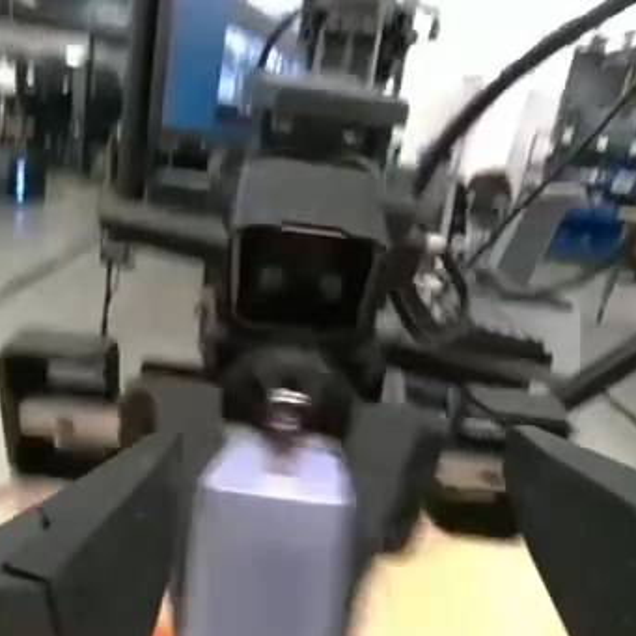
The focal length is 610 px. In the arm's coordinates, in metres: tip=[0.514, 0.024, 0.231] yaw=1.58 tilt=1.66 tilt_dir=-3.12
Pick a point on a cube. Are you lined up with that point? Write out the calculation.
Cube: pixel (273, 532)
Where the gripper would land if lowered straight down: (331, 511)
Gap right in the picture ≈ -0.010 m
Gap up in the picture ≈ -0.003 m
Picture right, in the arm's axes = (cos(yaw), sin(yaw)) = (cos(1.58), sin(1.58)) = (-0.009, 1.000)
Picture up, in the arm's axes = (-sin(yaw), cos(yaw)) = (-1.000, -0.009)
Move = gap right × picture right + gap up × picture up = -0.010 × (-0.009, 1.000) + (-0.003) × (-1.000, -0.009) = (0.003, -0.010) m
Target = tip + move = (0.514, 0.024) + (0.003, -0.010) = (0.517, 0.014) m
Length of the move = √(0.003² + (-0.010)²) = 0.010 m
Lined up (within 0.02 m)? 0.010 < 0.02, so yes
